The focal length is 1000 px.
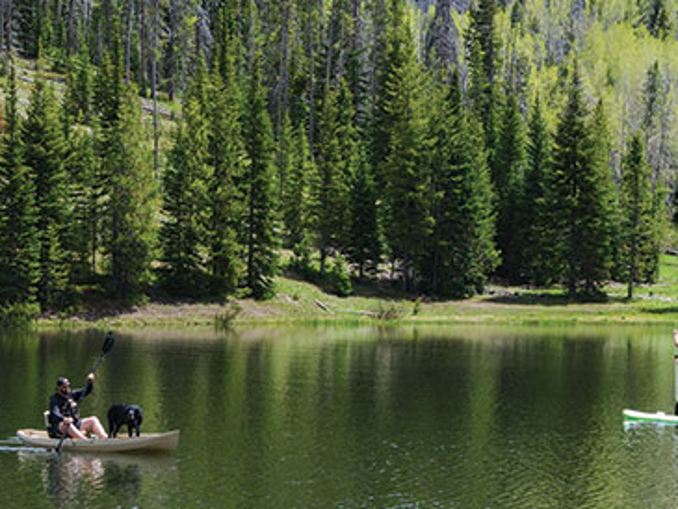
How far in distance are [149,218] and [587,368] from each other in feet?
121

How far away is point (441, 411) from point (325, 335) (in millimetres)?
30340

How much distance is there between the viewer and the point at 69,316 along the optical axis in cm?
7010

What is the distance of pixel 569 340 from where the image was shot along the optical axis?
62.5 meters

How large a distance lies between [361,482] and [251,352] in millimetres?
29223

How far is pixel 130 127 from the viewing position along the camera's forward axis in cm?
7373

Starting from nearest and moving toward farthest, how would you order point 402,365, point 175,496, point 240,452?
point 175,496 → point 240,452 → point 402,365

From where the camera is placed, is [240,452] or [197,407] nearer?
[240,452]

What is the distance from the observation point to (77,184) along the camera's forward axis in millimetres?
75842

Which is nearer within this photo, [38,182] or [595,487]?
[595,487]

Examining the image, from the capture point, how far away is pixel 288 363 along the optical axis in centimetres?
4887

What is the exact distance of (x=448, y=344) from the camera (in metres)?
59.0

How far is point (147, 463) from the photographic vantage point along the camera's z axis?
2793 cm

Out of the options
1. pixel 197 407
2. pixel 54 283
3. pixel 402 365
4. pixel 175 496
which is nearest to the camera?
pixel 175 496

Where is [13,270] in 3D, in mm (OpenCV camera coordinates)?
(-21097, 1010, 68606)

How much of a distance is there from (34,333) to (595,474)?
147 ft

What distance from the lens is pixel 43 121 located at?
240ft

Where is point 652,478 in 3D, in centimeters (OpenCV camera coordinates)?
(819, 587, 2544)

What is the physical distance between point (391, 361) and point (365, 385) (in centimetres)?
882

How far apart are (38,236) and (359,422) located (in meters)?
42.3

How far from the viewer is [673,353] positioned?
53.3m

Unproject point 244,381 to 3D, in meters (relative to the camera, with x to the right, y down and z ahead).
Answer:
(-3.85, 5.27, 42.25)

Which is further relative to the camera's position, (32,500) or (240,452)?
(240,452)
